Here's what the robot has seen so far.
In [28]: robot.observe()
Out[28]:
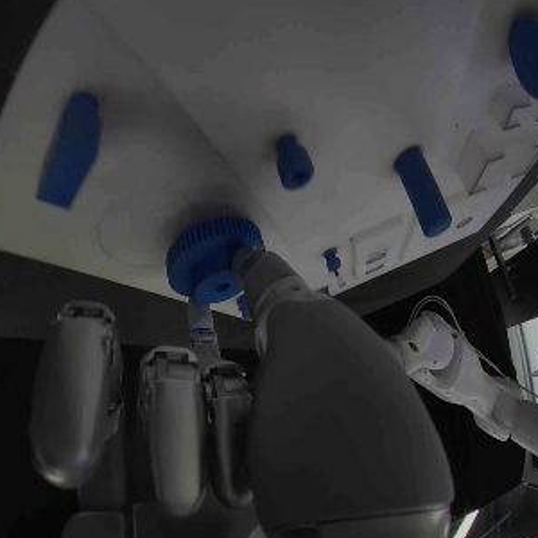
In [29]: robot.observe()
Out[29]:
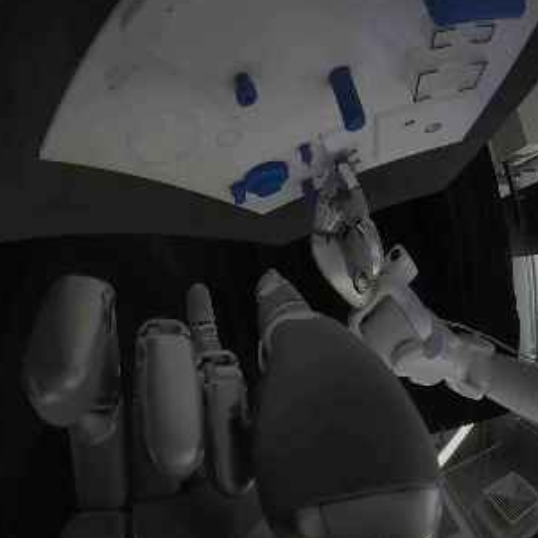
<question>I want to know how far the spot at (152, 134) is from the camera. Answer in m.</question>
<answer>0.182</answer>
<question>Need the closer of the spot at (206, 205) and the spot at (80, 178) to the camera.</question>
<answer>spot at (80, 178)</answer>
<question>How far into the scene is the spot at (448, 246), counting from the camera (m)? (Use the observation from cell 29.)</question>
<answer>1.297</answer>
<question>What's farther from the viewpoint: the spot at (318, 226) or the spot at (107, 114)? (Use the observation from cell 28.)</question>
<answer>spot at (318, 226)</answer>
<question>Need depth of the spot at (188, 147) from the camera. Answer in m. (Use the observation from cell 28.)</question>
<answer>0.097</answer>
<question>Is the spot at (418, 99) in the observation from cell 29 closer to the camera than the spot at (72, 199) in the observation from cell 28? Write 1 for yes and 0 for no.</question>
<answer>0</answer>
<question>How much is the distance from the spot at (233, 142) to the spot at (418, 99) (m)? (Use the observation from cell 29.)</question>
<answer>0.181</answer>
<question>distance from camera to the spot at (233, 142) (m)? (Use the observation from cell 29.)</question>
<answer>0.238</answer>
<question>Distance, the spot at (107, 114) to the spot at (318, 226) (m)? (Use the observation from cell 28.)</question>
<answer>0.129</answer>
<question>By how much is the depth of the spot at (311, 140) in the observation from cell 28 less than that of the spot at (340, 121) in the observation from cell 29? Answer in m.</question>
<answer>0.155</answer>
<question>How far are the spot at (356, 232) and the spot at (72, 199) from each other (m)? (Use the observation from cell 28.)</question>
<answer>0.207</answer>
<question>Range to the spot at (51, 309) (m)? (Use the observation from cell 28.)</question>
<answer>0.149</answer>
